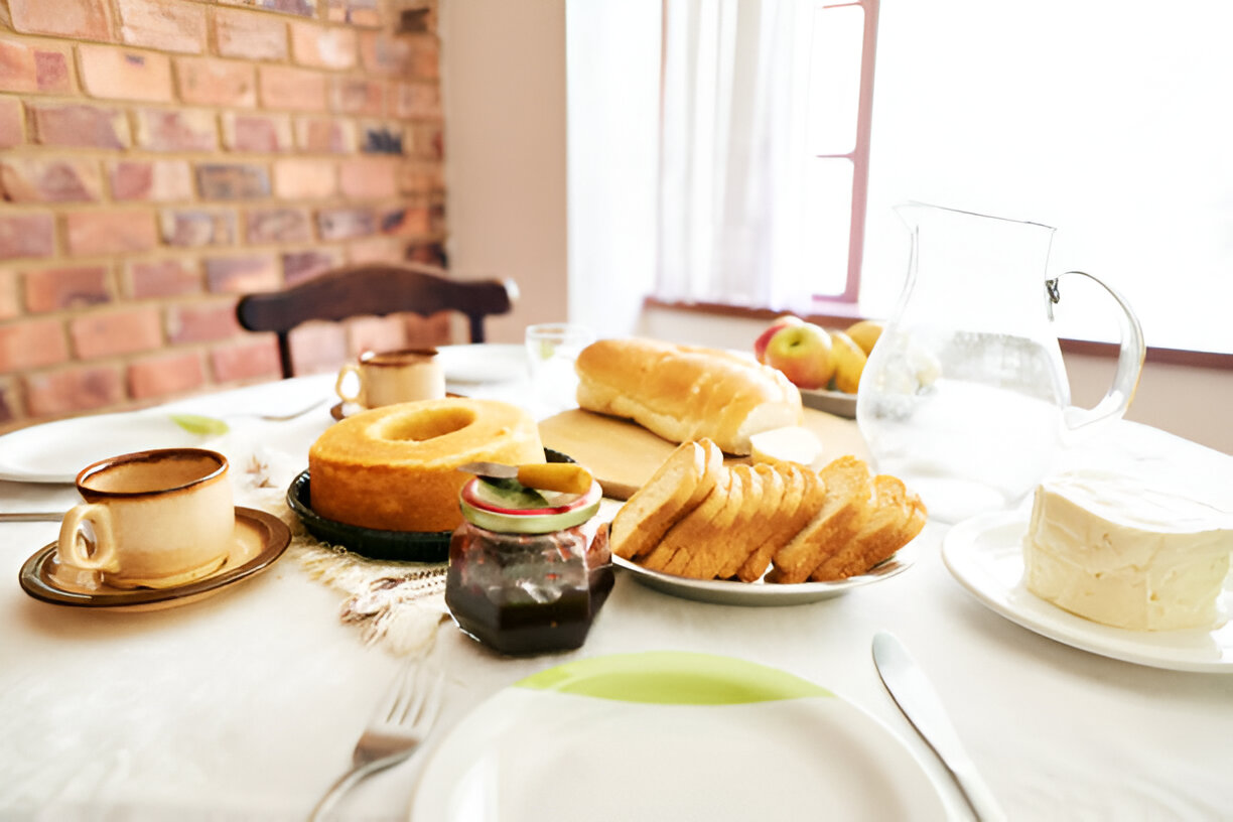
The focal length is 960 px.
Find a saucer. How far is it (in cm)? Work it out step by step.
Location: (235, 568)
Opposite edges: (27, 593), (289, 544)
Size in the image = √((289 − 27)² + (593 − 544)²) = 267 px
Real size ≈ 15.5 cm
Depth = focal length × real size ÷ size in the image = 960 × 15.5 ÷ 267 = 55.7 cm
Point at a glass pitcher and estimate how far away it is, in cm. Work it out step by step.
Location: (979, 366)
Opposite edges: (964, 517), (991, 219)
Size in the image = √((991 − 964)² + (517 − 219)²) = 299 px
Real size ≈ 21.6 cm
Depth = focal length × real size ÷ size in the image = 960 × 21.6 ÷ 299 = 69.4 cm
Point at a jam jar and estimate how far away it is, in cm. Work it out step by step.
Location: (527, 567)
Opposite edges: (507, 485), (544, 651)
Size in the image = √((544 − 507)² + (651 − 485)²) = 170 px
Real size ≈ 9.0 cm
Depth = focal length × real size ÷ size in the image = 960 × 9.0 ÷ 170 = 50.8 cm
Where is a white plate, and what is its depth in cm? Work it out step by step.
Location: (764, 589)
Opposite edges: (618, 567), (907, 569)
Size in the image = √((907 − 618)² + (569 − 567)²) = 289 px
Real size ≈ 16.7 cm
Depth = focal length × real size ÷ size in the image = 960 × 16.7 ÷ 289 = 55.5 cm
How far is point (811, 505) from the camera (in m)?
0.58
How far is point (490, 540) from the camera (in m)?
0.50
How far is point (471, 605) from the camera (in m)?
0.51
